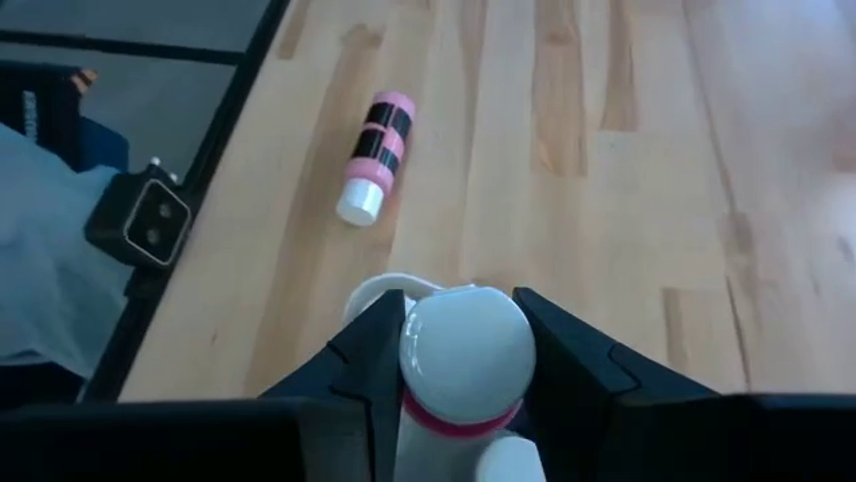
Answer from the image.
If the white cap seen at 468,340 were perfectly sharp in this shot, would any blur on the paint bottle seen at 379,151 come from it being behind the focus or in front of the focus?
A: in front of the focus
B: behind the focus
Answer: B: behind the focus
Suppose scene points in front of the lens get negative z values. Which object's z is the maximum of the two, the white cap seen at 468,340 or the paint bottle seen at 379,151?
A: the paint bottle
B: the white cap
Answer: B: the white cap
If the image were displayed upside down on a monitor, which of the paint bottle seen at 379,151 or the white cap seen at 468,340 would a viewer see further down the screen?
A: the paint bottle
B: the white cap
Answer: A: the paint bottle
